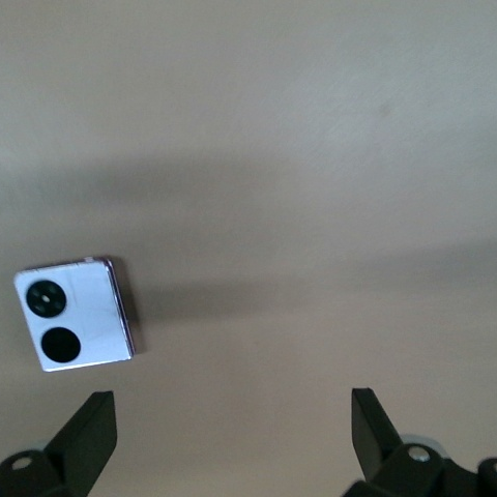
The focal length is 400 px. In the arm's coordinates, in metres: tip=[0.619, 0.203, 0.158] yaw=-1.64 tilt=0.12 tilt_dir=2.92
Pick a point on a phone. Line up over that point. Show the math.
Phone: pixel (72, 305)
Spot straight below the gripper: (248, 277)
Gap right in the picture ≈ -0.133 m
Gap up in the picture ≈ -0.016 m
Picture right, in the arm's axes = (cos(yaw), sin(yaw)) = (cos(-1.64), sin(-1.64)) = (-0.069, -0.998)
Picture up, in the arm's axes = (-sin(yaw), cos(yaw)) = (0.998, -0.069)
Move = gap right × picture right + gap up × picture up = -0.133 × (-0.069, -0.998) + (-0.016) × (0.998, -0.069) = (-0.007, 0.134) m
New position = tip + move = (0.619, 0.203) + (-0.007, 0.134) = (0.612, 0.337) m
Length of the move = √((-0.007)² + 0.134²) = 0.134 m
Lined up already (within 0.02 m)? 0.134 ≥ 0.02, so no
